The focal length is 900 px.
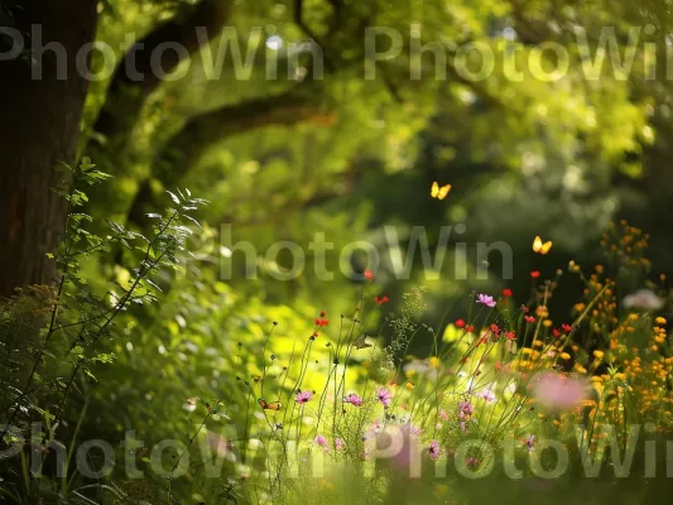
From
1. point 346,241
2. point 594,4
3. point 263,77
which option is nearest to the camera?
point 594,4

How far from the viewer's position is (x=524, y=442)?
12.2 ft

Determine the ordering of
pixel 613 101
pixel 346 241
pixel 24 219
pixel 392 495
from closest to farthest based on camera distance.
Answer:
pixel 392 495
pixel 24 219
pixel 613 101
pixel 346 241

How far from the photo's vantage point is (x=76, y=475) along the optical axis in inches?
178

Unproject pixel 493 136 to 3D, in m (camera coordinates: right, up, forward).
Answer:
(2.05, 1.51, 11.80)

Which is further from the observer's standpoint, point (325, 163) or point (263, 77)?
point (325, 163)

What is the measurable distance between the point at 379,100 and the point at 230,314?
3.23 m

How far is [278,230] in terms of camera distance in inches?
571

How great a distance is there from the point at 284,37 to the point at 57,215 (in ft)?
19.3

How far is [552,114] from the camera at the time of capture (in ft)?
30.7

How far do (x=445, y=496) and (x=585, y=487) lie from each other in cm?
51

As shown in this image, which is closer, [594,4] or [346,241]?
[594,4]

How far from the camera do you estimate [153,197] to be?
6749 millimetres

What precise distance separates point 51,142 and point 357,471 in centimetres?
250

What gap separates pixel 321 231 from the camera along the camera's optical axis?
549 inches

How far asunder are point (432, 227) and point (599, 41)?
906cm

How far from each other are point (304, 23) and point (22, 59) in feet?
11.4

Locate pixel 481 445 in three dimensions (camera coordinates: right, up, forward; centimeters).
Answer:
(57, -76, 356)

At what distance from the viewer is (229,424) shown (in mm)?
5114

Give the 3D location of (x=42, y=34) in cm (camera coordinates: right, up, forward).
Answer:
(-153, 113, 471)

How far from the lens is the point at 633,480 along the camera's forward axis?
340cm

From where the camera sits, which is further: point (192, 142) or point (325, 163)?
point (325, 163)

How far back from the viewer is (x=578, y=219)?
1557 centimetres
